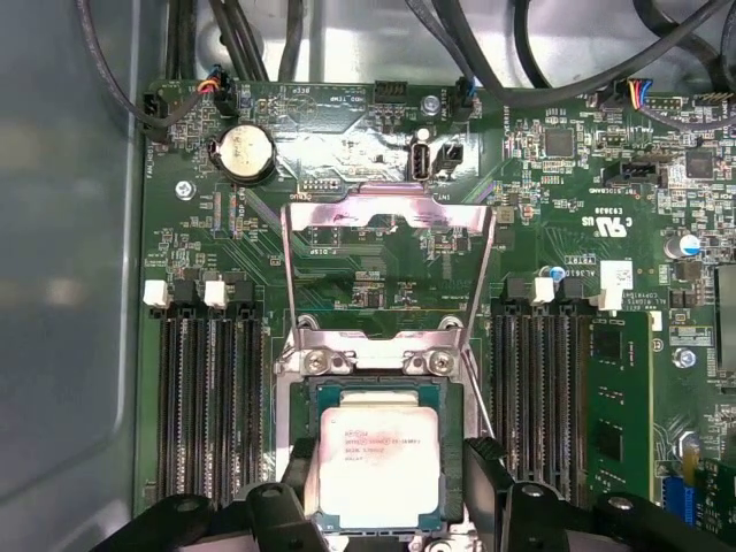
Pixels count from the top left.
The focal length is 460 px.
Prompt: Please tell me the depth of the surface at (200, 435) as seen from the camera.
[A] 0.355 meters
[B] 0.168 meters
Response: B

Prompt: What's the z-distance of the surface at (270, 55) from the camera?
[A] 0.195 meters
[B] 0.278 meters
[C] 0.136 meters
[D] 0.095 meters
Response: A

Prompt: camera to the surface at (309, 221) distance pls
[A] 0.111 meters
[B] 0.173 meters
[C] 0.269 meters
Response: B

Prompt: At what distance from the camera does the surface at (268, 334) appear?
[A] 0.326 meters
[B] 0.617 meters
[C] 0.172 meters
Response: C

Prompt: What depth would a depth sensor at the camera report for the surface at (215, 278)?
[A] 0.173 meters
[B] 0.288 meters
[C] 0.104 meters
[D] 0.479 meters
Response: A

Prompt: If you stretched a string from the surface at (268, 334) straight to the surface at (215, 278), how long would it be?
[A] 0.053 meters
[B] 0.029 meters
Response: B

